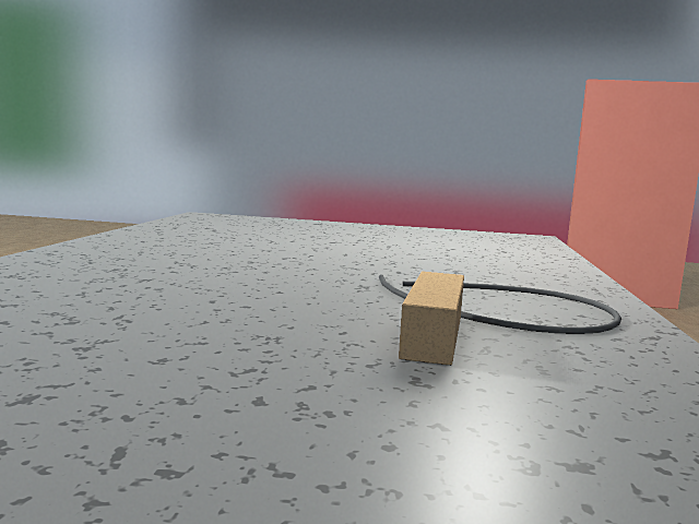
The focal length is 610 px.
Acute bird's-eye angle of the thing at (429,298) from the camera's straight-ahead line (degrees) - 12 degrees
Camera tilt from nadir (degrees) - 79 degrees
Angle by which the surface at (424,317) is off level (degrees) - 90 degrees
